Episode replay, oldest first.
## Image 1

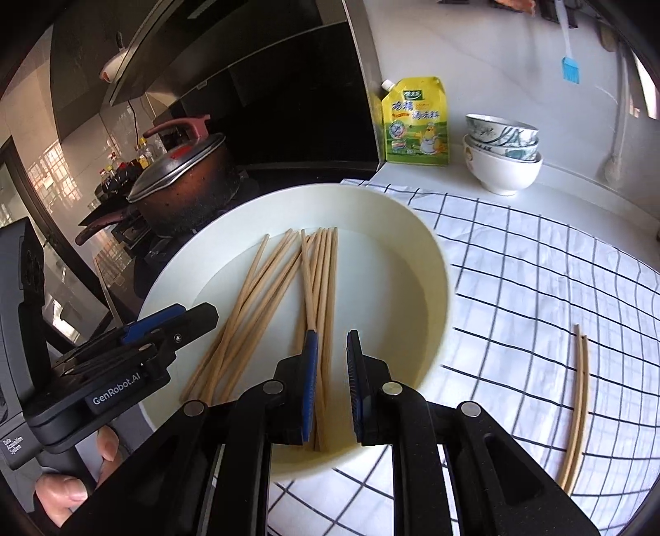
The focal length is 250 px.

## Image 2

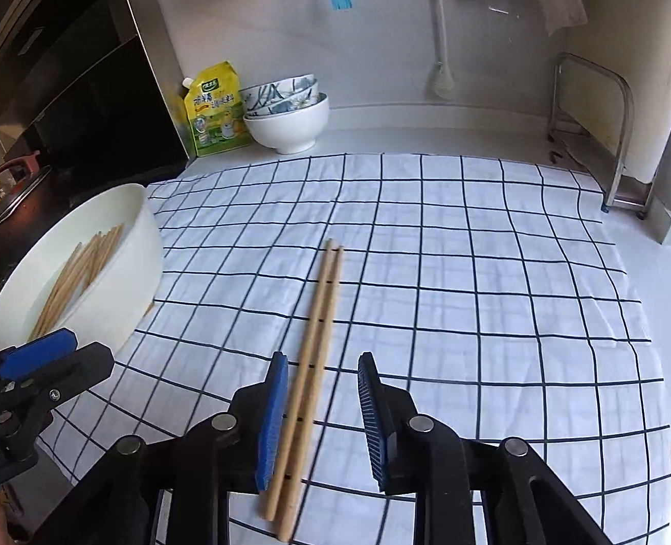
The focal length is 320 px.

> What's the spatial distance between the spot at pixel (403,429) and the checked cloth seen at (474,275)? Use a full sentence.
The estimated distance from the checked cloth seen at (474,275) to the spot at pixel (403,429) is 19.4 cm.
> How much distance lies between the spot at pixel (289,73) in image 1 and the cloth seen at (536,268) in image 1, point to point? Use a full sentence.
The segment joining the spot at pixel (289,73) in image 1 and the cloth seen at (536,268) in image 1 has a length of 51.2 cm.
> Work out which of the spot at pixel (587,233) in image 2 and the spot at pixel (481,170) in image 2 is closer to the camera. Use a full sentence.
From the camera's viewpoint, the closer of the spot at pixel (587,233) in image 2 and the spot at pixel (481,170) in image 2 is the spot at pixel (587,233) in image 2.
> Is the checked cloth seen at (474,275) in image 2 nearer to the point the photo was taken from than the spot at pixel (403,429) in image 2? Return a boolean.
False
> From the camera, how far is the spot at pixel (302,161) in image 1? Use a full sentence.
The spot at pixel (302,161) in image 1 lies at roughly 52.1 cm from the camera.
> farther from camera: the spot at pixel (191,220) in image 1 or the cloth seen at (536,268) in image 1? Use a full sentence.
Of the spot at pixel (191,220) in image 1 and the cloth seen at (536,268) in image 1, the more distant from the viewpoint is the spot at pixel (191,220) in image 1.
